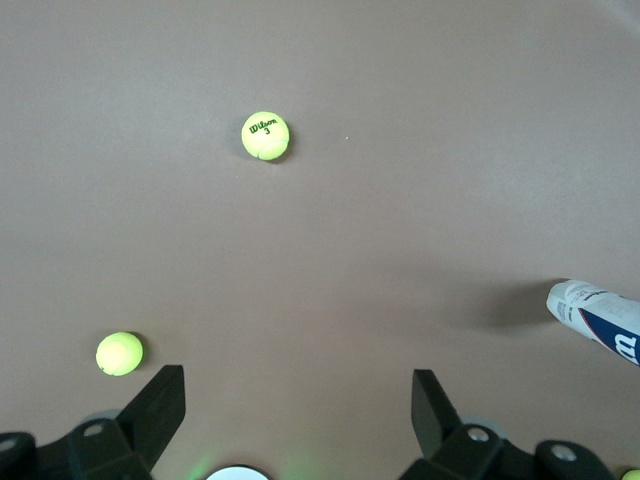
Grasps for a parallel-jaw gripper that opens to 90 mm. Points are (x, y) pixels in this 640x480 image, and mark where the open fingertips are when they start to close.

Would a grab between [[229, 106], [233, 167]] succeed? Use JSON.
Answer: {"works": false, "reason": "misses"}

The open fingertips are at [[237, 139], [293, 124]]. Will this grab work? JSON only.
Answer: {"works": true}

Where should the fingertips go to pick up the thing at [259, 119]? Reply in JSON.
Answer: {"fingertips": [[247, 159], [285, 114]]}

